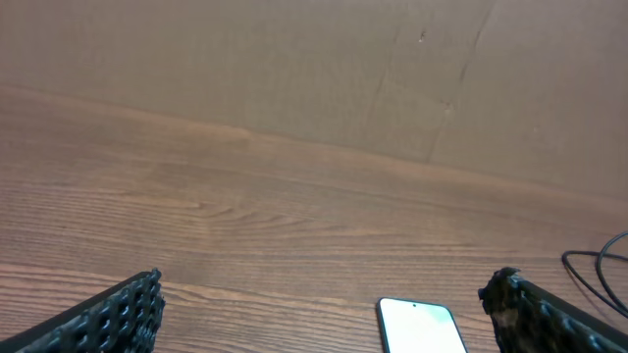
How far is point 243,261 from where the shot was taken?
1.074 ft

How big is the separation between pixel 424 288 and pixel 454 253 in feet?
0.310

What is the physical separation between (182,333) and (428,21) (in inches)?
22.64

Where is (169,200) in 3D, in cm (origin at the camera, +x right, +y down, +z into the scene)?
(-17.6, 2.8, 38.5)

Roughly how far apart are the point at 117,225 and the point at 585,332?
0.376 m

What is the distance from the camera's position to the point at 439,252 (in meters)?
0.411

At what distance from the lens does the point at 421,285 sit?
0.352m

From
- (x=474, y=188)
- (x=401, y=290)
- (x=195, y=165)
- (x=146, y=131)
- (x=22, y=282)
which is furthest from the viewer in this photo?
(x=474, y=188)

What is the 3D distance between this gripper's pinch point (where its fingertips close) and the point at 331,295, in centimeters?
23.4

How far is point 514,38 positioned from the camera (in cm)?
56.3

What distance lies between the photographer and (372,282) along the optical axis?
34.0 cm

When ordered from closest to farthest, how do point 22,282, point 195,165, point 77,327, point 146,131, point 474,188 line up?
point 77,327, point 22,282, point 195,165, point 146,131, point 474,188

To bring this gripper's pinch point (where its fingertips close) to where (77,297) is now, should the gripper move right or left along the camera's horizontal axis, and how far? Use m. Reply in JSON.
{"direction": "left", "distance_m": 0.192}

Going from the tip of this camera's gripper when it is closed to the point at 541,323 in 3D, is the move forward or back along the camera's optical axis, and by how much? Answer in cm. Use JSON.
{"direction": "back", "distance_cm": 2.0}

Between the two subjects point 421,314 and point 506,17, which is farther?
point 506,17

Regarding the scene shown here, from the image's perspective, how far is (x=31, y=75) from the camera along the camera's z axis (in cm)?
55.5

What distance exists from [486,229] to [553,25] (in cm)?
38.9

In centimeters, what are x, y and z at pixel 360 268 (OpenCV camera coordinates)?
(5.1, 10.1, 35.5)

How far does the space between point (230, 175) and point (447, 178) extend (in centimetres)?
41.2

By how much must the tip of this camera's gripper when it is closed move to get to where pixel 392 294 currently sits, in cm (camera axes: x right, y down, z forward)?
(8.1, 8.9, 23.7)

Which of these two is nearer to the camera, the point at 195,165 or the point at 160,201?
the point at 160,201

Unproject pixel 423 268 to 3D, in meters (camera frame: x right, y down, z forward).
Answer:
(0.129, 0.108, 0.378)

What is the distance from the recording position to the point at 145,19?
1.714 ft

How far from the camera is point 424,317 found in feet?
1.005

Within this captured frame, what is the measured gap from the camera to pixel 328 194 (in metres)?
0.474

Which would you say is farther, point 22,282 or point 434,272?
point 434,272

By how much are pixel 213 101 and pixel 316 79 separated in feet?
0.640
